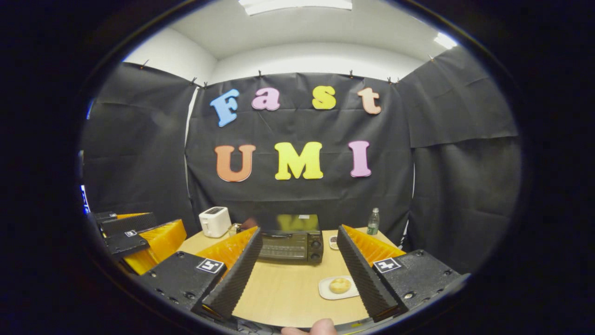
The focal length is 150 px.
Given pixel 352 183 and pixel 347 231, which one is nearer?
pixel 347 231

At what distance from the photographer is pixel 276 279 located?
16.55 inches

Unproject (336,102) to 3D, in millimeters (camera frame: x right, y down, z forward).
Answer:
(319, -646, 1081)

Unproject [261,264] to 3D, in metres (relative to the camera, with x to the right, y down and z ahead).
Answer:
(-0.158, 0.463, 0.515)

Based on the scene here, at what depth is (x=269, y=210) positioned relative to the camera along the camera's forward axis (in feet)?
3.434

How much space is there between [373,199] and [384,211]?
15.3 cm

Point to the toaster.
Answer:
(214, 221)

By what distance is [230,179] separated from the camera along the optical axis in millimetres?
1038

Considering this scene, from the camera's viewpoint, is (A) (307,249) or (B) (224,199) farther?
(B) (224,199)

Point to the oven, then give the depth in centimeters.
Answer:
(290,245), 51.5 centimeters

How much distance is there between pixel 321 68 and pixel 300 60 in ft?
0.817

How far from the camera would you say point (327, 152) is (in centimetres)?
108.9

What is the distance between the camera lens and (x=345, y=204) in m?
1.032

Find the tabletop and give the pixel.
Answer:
[283,293]

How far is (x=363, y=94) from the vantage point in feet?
3.513

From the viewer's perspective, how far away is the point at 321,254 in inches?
19.83

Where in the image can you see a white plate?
(327,293)

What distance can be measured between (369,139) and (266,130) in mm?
807

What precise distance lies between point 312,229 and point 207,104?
1.307 meters

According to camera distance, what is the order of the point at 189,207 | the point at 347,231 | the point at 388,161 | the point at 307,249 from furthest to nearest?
1. the point at 388,161
2. the point at 189,207
3. the point at 307,249
4. the point at 347,231

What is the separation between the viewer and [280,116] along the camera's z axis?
1.083 m
